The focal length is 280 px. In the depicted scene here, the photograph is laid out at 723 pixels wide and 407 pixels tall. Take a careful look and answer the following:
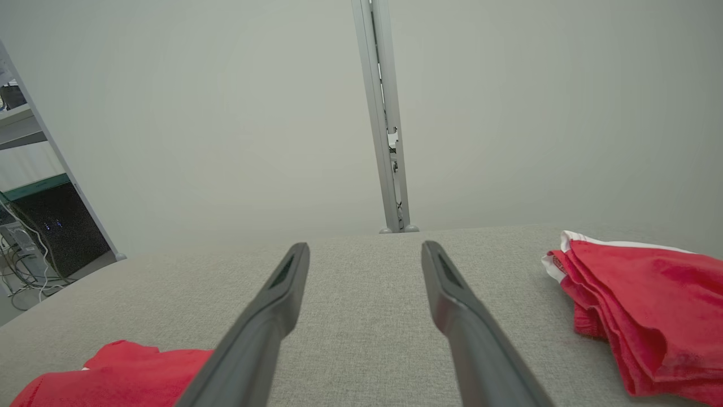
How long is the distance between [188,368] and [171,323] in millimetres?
137

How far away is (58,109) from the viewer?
2.445 ft

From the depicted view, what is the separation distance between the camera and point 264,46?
0.62m

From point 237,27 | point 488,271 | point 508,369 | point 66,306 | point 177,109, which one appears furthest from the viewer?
point 177,109

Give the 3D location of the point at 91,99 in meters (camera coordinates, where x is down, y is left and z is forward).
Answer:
(-0.342, 0.729, 0.720)

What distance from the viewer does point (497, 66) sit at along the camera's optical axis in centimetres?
57.0

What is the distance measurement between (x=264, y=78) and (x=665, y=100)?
2.811ft

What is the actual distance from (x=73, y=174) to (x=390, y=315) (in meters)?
1.12

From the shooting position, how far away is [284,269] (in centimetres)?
9.3

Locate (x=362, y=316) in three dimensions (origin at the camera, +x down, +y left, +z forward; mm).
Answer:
(92, -1, 282)

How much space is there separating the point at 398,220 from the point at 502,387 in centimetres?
70.6

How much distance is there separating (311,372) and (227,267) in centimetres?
27.5

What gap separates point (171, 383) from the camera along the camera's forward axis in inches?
8.06

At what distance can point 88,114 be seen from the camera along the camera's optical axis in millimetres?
740

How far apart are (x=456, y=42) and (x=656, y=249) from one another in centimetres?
52.1

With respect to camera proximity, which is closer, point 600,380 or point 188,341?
point 600,380

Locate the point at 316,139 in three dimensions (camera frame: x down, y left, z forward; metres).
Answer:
(-0.214, 0.114, 0.691)

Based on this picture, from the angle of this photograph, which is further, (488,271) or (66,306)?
(66,306)

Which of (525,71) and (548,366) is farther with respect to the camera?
(525,71)

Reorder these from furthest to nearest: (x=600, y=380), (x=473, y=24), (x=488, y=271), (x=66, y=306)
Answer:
(x=473, y=24), (x=66, y=306), (x=488, y=271), (x=600, y=380)

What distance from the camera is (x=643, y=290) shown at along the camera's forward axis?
0.19m

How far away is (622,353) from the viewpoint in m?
0.17

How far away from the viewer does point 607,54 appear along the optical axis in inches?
20.51
